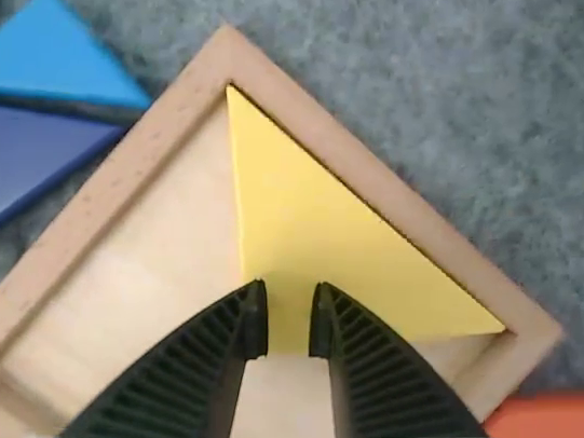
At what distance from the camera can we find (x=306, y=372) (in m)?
0.135

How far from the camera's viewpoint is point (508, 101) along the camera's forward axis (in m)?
0.129

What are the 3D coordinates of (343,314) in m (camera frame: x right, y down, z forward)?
(0.012, 0.021, 0.109)

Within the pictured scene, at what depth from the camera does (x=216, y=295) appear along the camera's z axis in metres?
0.131

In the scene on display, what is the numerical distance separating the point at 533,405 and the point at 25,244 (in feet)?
0.480

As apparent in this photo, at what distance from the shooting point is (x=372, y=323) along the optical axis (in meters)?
0.106

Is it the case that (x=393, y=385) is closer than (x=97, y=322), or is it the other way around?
(x=393, y=385)

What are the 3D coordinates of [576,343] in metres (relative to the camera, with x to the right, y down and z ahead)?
(0.083, 0.036, 0.140)

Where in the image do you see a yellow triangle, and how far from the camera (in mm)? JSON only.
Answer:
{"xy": [316, 254], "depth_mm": 125}

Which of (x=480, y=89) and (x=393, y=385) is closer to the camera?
(x=393, y=385)

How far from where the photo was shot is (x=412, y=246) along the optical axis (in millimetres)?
125

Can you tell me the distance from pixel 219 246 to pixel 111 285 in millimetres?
30

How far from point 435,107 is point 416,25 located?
21 millimetres

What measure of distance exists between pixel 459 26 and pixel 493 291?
70mm

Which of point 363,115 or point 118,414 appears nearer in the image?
point 118,414

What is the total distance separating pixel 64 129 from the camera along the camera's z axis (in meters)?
0.117

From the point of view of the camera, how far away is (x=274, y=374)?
0.135 metres

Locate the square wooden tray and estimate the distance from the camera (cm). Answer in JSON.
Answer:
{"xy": [79, 221], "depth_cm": 12.0}

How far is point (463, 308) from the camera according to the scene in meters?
0.127
